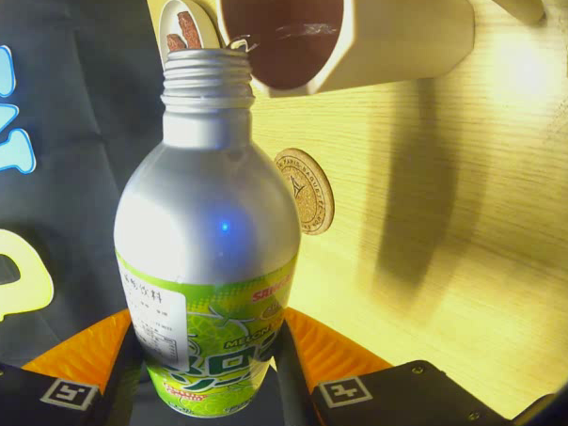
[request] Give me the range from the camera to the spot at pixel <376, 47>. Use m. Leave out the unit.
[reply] 0.098
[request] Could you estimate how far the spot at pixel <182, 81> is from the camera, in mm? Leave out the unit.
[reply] 76
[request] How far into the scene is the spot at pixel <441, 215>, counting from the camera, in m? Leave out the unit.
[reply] 0.203
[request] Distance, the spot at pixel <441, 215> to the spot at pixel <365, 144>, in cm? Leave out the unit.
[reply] 8.6
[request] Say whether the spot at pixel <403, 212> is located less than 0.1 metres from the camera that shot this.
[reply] no
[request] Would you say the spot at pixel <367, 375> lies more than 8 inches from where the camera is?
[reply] no
